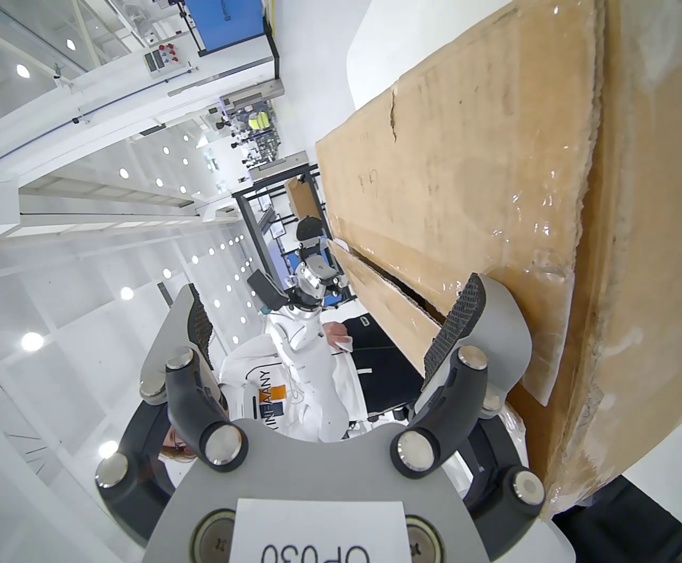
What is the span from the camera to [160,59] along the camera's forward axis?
3.213 meters

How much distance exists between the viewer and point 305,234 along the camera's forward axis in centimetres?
44.2

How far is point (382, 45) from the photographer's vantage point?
1.183ft

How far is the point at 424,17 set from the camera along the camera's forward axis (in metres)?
0.267

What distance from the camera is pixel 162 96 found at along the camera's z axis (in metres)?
3.378

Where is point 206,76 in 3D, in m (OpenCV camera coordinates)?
(-1.668, -2.714, 3.480)

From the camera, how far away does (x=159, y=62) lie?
3219 mm

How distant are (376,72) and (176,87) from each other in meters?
4.275

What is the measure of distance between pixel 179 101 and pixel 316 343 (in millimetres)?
4447

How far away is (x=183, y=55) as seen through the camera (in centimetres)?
328.7

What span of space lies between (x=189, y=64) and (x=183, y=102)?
1.659 feet

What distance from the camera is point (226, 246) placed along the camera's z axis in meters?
6.664

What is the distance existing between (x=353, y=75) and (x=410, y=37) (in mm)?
212

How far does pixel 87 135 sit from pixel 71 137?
182 millimetres

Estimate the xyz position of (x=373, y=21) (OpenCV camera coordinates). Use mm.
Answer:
(71, -365, 353)

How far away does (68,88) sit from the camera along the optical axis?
2.949 metres

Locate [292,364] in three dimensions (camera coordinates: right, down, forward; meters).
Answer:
(-0.075, 0.205, 0.555)

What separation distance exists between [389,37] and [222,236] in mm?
6862
